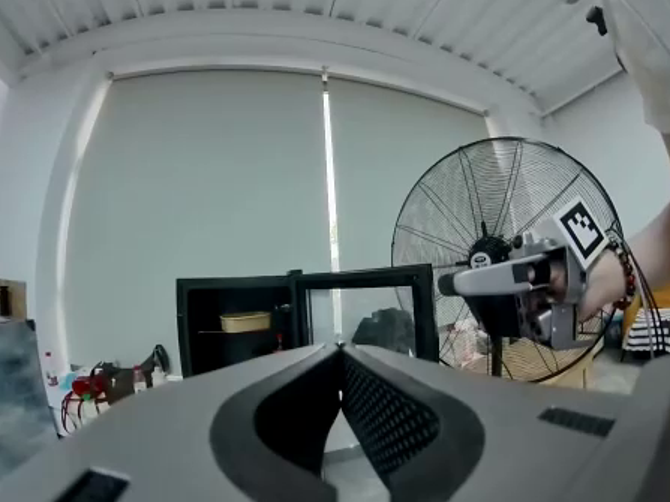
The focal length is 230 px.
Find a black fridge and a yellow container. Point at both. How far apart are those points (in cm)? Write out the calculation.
Black fridge: pixel (203, 331), depth: about 62.6 cm
Yellow container: pixel (245, 322), depth: about 64.5 cm
Difference across the image: about 14.4 cm
Depth difference = 64.5 - 62.6 = 1.9 cm
Straight-line distance = sqrt(difference across the image^2 + depth difference^2) = sqrt(14.4^2 + 1.9^2) = 14.5 cm
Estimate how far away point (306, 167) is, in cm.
136.9
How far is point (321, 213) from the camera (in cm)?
134.5
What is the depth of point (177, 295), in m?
0.574
